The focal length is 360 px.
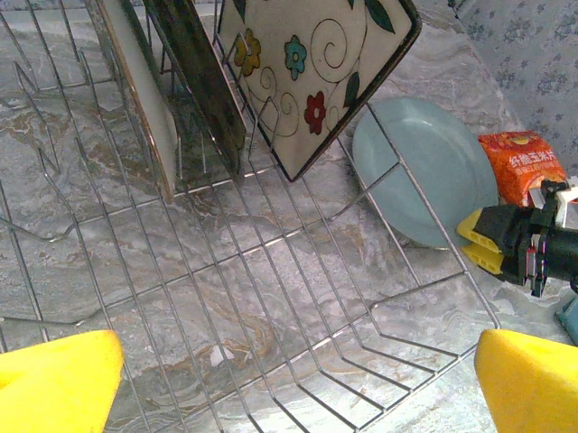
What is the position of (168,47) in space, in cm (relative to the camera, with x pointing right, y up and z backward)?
(-7.5, 10.1, -21.0)

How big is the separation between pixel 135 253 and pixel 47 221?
0.084m

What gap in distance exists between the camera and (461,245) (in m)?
0.455

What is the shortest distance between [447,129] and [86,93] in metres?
0.472

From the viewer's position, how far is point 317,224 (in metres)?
0.415

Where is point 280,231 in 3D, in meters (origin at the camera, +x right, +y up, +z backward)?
(-0.015, -0.016, -0.398)

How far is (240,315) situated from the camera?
35.5 centimetres

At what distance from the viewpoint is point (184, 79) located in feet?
0.712

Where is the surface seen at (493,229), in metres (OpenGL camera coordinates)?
(0.226, -0.014, -0.398)

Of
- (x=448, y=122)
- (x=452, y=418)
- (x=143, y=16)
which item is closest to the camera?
(x=452, y=418)

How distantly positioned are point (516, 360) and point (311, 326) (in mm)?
308

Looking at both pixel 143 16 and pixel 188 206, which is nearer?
pixel 188 206

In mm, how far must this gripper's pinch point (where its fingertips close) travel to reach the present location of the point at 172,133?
220

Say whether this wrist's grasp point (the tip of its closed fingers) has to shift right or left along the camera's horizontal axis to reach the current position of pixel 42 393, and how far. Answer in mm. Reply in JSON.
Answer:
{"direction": "left", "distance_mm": 49}

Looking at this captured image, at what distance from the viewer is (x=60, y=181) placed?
0.346 metres

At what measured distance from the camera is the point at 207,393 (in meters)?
0.316

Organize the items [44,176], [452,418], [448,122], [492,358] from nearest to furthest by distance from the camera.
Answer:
[492,358] → [44,176] → [452,418] → [448,122]

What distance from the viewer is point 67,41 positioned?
0.398 m

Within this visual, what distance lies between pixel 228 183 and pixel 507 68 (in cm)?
59.6

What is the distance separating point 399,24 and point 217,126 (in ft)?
0.458

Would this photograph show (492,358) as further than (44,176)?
No

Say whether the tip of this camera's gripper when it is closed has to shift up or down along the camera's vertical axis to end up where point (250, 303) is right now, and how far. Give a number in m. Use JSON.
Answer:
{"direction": "down", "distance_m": 0.053}

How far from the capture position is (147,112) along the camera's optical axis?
213 mm

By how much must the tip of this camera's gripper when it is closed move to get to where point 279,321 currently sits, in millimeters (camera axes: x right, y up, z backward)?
(-16, -73, -271)

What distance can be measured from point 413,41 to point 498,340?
20.0cm

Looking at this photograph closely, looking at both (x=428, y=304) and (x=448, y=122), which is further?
(x=448, y=122)

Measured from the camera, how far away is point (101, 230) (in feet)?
1.123
